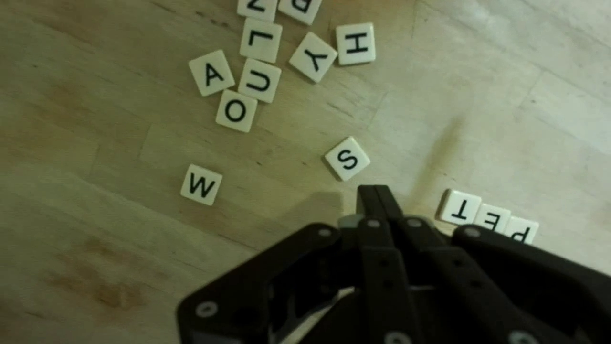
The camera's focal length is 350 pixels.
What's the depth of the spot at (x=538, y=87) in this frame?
Around 0.187 meters.
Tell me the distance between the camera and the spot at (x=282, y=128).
Around 0.191 meters.
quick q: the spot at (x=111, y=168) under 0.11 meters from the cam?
Nope.
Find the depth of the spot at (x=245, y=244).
Around 0.207 meters.
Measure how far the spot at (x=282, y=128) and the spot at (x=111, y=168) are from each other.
Around 0.098 meters.
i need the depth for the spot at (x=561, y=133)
Around 0.193 meters.
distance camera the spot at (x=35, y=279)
Around 0.210 meters.
